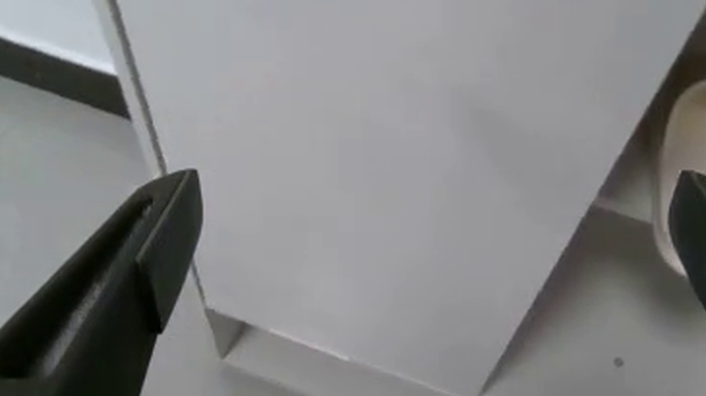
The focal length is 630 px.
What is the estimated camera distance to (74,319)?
0.087m

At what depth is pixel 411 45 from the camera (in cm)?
28.6

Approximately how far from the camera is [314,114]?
34.3 cm

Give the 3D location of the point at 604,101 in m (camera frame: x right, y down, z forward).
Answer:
(0.110, -0.042, 0.269)

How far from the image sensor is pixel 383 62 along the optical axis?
30.0 cm

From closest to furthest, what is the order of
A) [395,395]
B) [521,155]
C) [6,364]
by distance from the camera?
[6,364] → [521,155] → [395,395]

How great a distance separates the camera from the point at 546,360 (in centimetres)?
57.0

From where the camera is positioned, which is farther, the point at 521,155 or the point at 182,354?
the point at 182,354

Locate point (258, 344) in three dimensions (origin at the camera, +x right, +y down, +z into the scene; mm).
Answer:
(-105, 165, 709)

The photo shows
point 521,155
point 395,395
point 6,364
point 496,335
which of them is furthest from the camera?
point 395,395

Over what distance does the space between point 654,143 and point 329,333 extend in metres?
0.301

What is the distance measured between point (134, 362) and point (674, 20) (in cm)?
22.4

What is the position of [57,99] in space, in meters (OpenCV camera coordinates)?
(-0.409, -0.136, 0.910)

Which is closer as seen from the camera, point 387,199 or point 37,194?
point 387,199

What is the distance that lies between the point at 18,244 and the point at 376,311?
52.3 cm

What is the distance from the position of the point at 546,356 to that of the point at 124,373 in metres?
0.537

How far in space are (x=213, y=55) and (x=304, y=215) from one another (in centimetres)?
12.6

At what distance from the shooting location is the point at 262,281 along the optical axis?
20.13 inches

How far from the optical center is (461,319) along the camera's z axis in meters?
0.449

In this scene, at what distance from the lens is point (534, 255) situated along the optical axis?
14.38 inches

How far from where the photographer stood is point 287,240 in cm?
45.1

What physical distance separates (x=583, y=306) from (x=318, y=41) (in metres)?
0.420

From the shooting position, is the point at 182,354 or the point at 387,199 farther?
the point at 182,354
